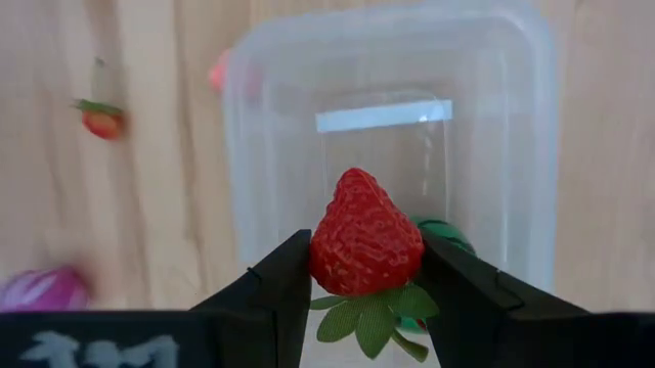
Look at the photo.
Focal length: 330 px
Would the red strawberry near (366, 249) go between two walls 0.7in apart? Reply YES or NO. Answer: NO
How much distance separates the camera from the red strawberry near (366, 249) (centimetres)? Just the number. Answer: 8.4
